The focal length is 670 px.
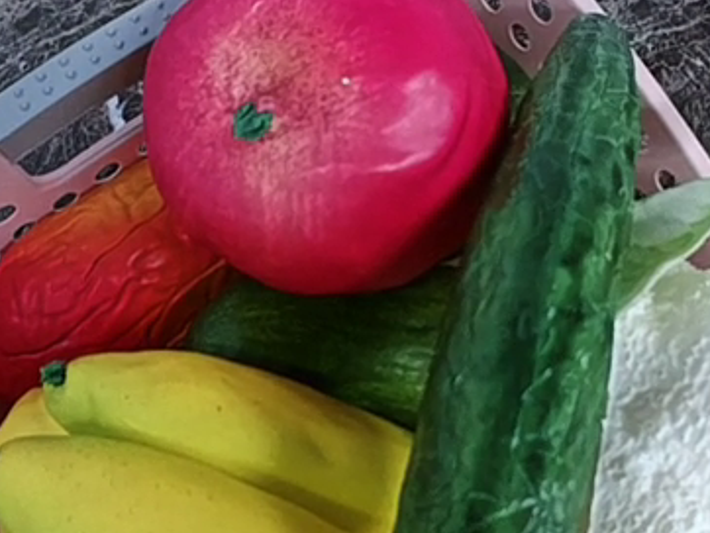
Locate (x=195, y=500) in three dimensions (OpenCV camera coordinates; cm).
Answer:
(-2.7, 3.8, 10.4)

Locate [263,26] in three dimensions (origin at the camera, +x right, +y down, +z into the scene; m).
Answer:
(-0.016, -0.042, 0.112)

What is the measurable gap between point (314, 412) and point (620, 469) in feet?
0.20

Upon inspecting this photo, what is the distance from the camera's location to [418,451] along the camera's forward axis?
0.318 feet

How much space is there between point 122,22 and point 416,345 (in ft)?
0.34

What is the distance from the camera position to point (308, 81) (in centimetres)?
11.0

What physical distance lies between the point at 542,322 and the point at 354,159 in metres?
0.04

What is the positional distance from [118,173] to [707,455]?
0.16 m

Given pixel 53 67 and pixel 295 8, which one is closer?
pixel 295 8

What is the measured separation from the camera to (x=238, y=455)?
0.390 feet

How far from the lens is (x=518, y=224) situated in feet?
0.34

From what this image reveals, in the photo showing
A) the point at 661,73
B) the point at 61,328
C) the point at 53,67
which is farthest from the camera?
the point at 661,73

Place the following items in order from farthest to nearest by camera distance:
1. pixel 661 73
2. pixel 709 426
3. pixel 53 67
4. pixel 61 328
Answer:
pixel 661 73 > pixel 61 328 > pixel 53 67 > pixel 709 426

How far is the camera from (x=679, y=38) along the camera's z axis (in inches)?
10.15

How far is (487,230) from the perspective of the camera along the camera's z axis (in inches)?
4.25

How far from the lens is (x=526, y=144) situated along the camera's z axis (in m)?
0.12

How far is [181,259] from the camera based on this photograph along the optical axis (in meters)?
0.17

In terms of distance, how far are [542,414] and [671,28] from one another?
0.777 ft

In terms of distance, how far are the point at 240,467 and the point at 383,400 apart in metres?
0.05

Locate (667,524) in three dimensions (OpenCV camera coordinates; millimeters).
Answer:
(54, 45, 102)

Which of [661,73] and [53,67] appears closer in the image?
[53,67]

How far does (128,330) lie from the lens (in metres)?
0.17
